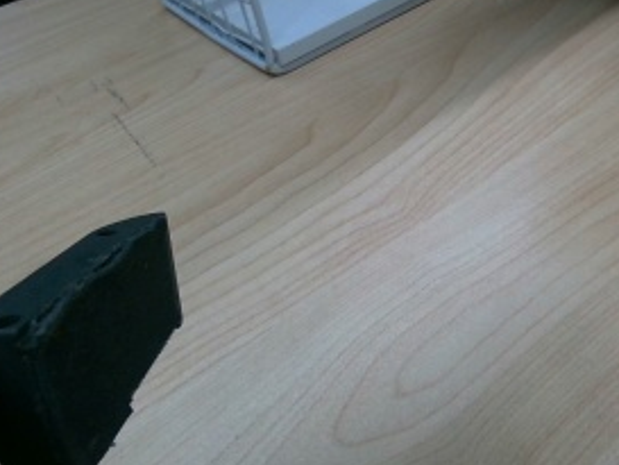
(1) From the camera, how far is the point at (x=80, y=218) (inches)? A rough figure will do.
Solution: The camera is 9 inches from the point at (x=80, y=218).
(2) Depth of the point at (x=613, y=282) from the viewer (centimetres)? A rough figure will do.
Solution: Somewhere near 14 centimetres.
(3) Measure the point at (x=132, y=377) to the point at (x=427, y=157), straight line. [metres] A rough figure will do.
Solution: Somewhere around 0.16 metres.
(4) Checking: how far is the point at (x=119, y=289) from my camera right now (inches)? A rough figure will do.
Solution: Roughly 3 inches from the viewpoint.
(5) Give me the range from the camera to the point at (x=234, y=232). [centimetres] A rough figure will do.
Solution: It's 20 centimetres away.
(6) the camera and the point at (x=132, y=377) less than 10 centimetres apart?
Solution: yes
